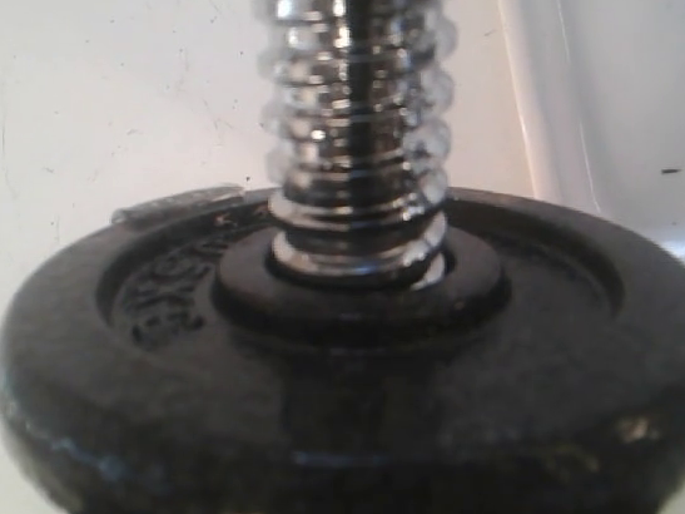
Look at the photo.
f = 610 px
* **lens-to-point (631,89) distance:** 0.17 m.
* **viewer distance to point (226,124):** 0.19 m.
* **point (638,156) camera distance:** 0.18 m.
